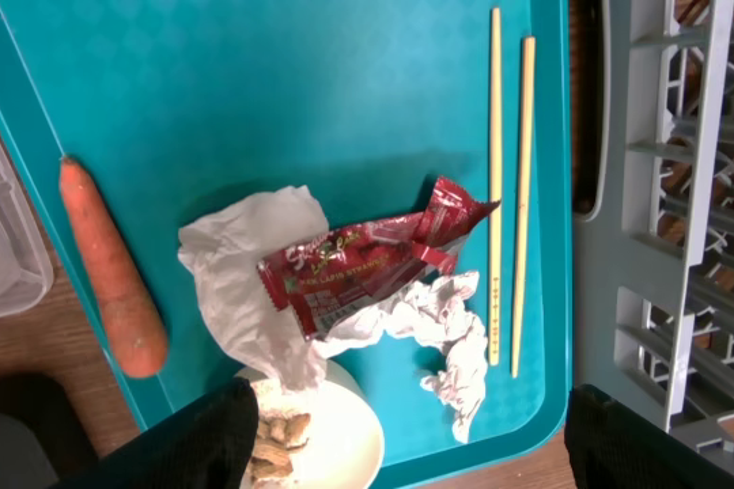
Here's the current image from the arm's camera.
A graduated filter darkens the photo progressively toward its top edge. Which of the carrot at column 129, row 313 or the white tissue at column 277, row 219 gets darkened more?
the white tissue
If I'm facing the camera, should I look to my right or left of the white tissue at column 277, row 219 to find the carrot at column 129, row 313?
right
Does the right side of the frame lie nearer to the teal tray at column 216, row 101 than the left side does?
no
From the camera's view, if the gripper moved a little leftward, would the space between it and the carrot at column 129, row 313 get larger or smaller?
smaller
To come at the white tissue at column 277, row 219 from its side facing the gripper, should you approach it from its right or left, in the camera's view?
right
